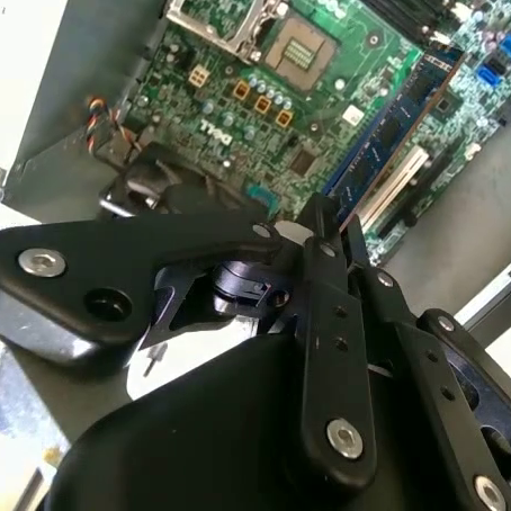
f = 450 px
What does the processor chip at (x=301, y=54) measure across? Answer in a sentence.
A gripper closing on the processor chip at (x=301, y=54) needs an opening of about 4.0 centimeters.
